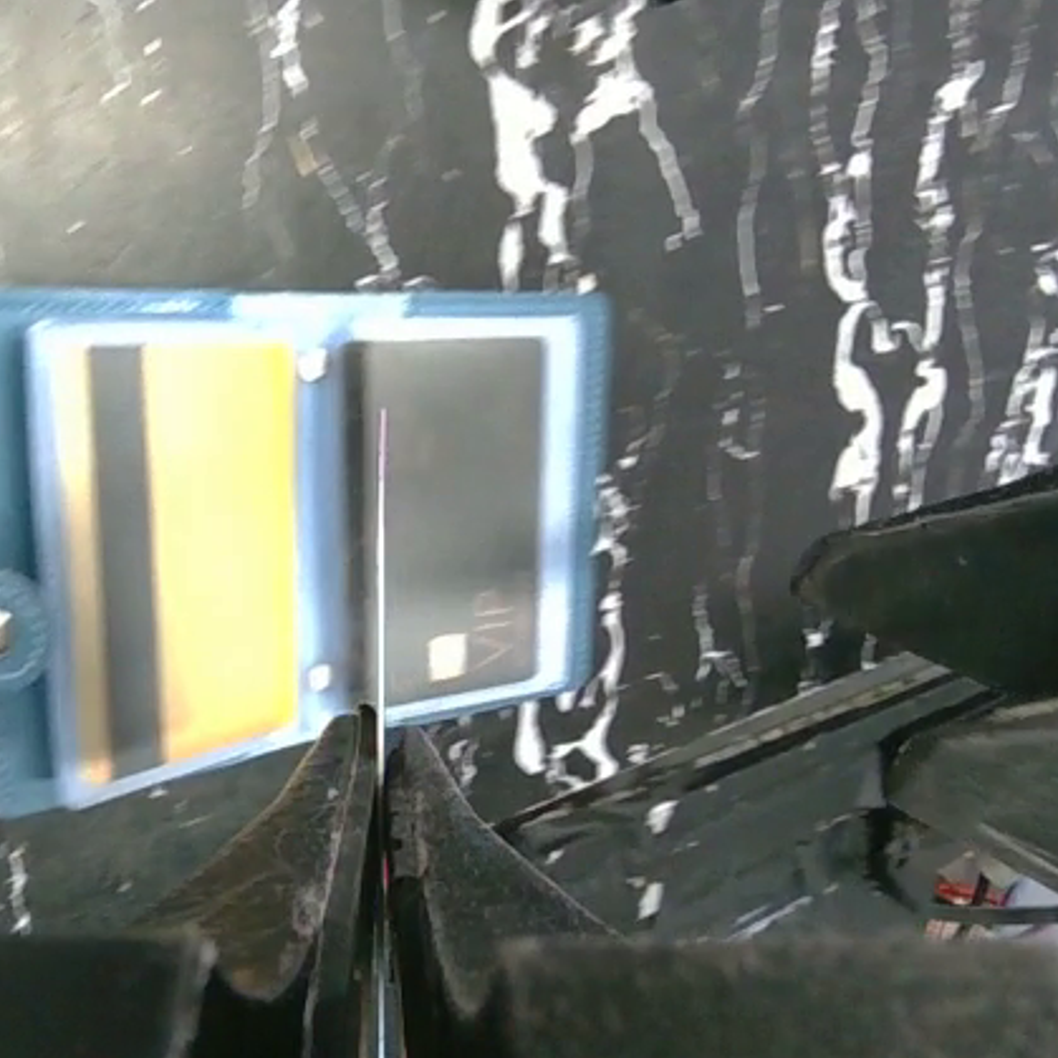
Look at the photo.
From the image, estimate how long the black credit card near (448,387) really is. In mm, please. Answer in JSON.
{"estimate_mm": 85}

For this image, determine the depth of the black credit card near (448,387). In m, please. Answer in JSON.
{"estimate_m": 0.249}

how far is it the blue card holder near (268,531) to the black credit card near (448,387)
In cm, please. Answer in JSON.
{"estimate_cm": 5.4}

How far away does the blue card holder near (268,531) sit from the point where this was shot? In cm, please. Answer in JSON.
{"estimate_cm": 23.4}

